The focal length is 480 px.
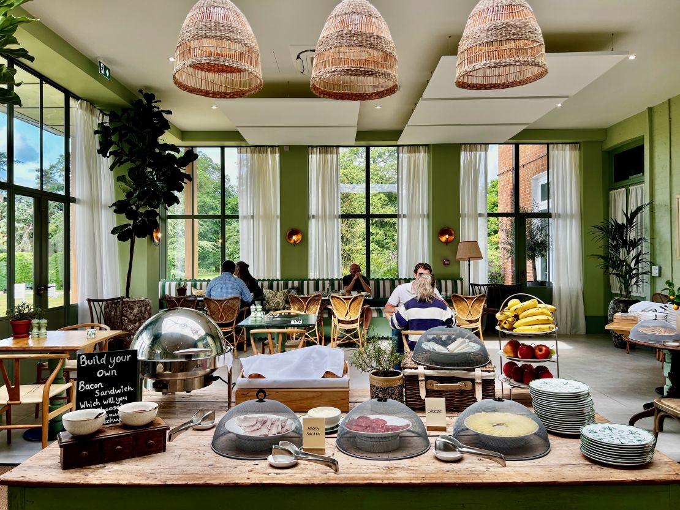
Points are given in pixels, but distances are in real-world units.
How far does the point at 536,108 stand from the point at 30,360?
24.5 ft

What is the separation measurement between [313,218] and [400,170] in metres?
2.14

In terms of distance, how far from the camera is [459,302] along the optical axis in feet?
26.2

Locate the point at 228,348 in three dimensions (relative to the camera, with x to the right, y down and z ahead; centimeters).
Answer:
(-49, 42, 211)

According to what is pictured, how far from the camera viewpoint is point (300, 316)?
6359mm

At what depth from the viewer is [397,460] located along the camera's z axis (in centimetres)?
170

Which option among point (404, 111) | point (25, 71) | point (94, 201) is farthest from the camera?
point (404, 111)

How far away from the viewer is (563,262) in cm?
994

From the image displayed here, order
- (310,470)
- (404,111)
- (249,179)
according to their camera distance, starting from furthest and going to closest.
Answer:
1. (249,179)
2. (404,111)
3. (310,470)

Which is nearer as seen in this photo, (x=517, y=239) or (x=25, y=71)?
(x=25, y=71)

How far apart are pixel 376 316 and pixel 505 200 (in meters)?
3.87

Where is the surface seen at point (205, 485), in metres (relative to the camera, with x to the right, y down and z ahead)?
(-0.44, 0.75, 1.54)

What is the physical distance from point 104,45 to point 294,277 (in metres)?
5.57

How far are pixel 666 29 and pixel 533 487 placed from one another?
593cm

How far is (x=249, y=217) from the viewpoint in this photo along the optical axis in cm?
1012

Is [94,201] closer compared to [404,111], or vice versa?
[94,201]

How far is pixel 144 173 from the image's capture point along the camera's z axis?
7.10 m

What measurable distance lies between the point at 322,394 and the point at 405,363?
50 cm

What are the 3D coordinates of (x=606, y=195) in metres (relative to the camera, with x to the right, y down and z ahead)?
(5.56, -1.25, 9.93)

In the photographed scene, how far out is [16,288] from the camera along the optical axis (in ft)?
18.4

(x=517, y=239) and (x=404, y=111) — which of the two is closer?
(x=404, y=111)

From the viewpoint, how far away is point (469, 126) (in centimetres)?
807

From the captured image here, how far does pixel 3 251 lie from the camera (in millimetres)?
5363
